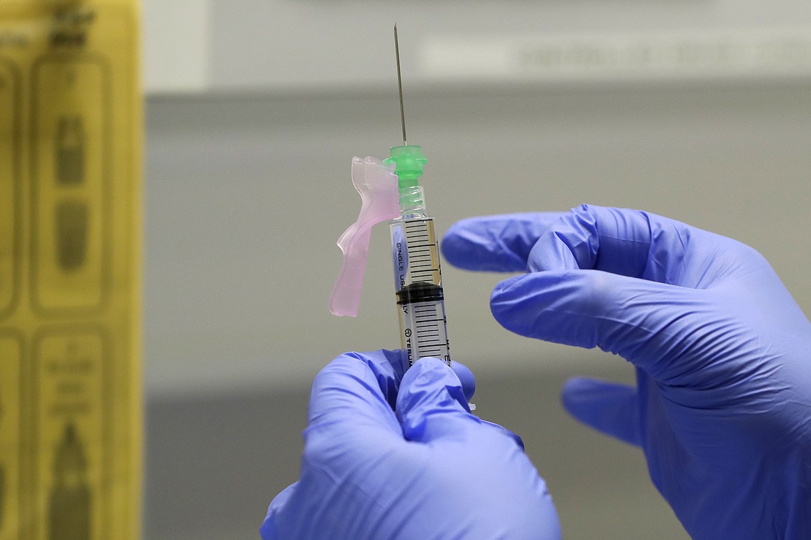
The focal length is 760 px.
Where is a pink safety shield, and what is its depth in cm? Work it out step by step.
Position in the image: (360, 230)
Endpoints: (340, 315), (381, 162)
Span in the image = √((381 - 340)² + (315 - 162)²) = 158 px
Real span ≈ 3.3 cm
Distance from the camera = focal length × real span / span in the image = 760 × 3.3 / 158 = 15.9 cm
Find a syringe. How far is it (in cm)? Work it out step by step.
Position in the image: (416, 256)
Endpoints: (395, 24), (427, 355)
Span in the image = √((427 - 395)² + (355 - 24)²) = 333 px
Real span ≈ 7.0 cm
Distance from the camera = focal length × real span / span in the image = 760 × 7.0 / 333 = 16.0 cm
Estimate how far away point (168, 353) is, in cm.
23.0
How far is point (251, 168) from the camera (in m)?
0.235
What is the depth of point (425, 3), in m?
0.234
